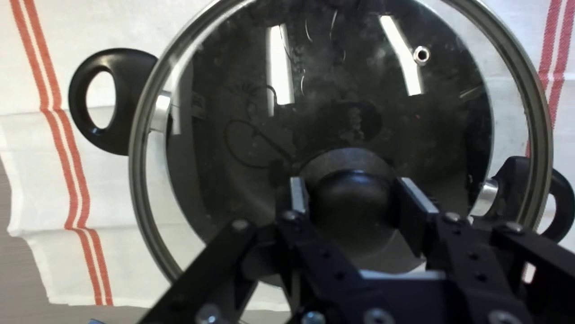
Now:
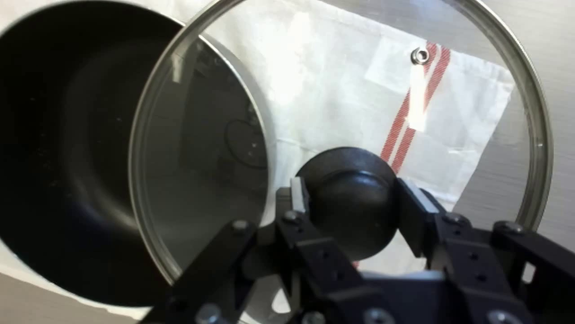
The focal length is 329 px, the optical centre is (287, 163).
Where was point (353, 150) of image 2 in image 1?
moved
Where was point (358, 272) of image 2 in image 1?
on the gripper
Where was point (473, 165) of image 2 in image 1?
out of view
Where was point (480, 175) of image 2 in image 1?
out of view
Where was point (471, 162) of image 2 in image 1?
out of view
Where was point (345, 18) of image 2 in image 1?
out of view
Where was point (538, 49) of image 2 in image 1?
out of view
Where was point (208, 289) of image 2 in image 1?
on the gripper
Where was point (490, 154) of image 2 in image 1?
out of view
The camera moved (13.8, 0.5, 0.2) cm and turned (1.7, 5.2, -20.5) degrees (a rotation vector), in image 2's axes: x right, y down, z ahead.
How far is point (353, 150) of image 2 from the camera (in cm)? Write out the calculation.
In image 1: it moved, so can't triangulate
Depth by eye ≈ 17.2 cm
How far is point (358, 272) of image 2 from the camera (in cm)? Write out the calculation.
In image 1: it moves with the camera, so can't triangulate
Depth by eye ≈ 9.0 cm
